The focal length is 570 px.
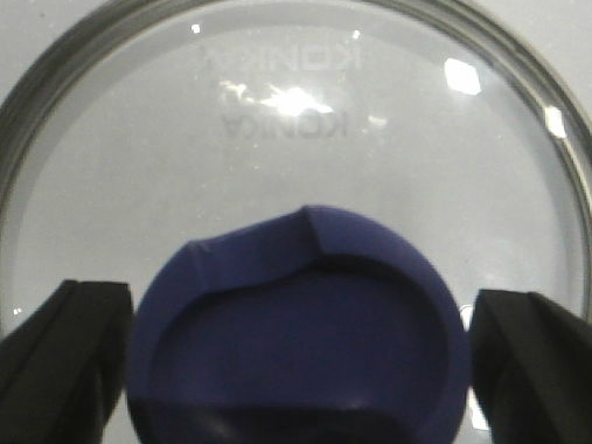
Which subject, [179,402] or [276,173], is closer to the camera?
[179,402]

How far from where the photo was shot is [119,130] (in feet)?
0.521

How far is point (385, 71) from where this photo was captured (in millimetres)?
155

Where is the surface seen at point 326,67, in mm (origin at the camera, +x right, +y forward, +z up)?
(8, 156, 43)

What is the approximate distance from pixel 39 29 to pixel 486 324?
0.439 ft

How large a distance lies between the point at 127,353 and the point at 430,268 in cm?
5.6

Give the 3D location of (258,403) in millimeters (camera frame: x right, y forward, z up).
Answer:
(-7, 105, -32)

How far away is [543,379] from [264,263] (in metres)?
0.049

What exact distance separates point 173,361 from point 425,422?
4.6cm

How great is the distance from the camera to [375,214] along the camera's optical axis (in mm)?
162

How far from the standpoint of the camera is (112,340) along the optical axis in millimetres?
95

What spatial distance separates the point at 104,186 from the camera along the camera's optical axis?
6.36 inches

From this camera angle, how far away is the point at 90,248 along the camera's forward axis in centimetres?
16.4

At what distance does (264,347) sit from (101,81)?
93mm

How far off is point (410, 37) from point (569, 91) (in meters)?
0.045

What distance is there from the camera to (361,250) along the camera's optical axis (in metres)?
0.102

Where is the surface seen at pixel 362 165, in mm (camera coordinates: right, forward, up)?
(19, 160, 16)

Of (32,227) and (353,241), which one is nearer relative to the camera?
(353,241)

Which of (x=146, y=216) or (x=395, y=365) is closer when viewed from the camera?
(x=395, y=365)

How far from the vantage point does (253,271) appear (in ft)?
0.342

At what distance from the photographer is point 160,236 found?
0.164 metres
